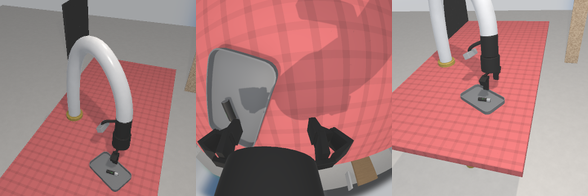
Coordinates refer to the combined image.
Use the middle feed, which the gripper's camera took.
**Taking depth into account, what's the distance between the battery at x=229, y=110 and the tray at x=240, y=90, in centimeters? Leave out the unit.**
3.8

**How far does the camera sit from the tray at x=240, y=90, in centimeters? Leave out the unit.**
13.7

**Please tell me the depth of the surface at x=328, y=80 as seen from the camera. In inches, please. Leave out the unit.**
5.2

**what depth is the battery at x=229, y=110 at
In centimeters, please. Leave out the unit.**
13.9

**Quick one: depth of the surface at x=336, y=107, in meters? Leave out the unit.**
0.149

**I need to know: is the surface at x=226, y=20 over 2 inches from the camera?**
Yes.

